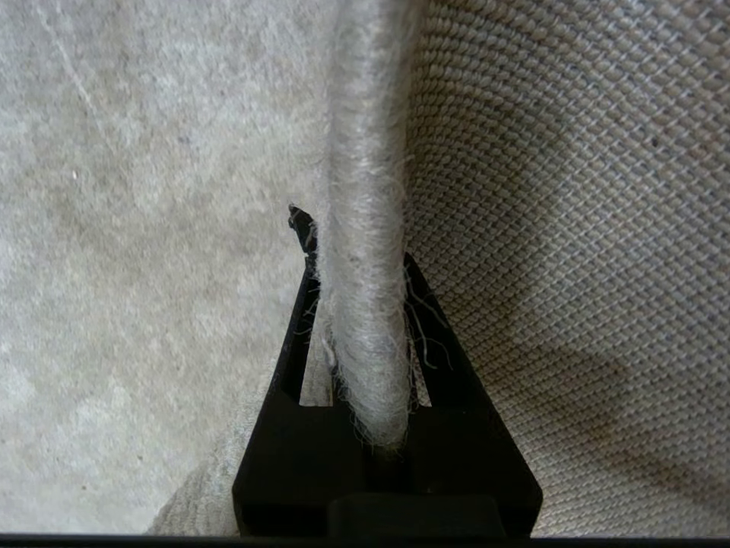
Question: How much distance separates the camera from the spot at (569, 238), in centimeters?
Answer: About 18.6 cm.

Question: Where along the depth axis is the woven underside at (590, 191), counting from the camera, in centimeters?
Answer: About 17.6 cm.

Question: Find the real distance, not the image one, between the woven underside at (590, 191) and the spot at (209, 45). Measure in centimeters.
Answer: About 17.2 cm.

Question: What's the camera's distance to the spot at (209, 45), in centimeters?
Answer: About 22.1 cm.

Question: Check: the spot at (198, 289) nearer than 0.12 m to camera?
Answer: No.

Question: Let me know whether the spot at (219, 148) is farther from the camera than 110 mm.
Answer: Yes.

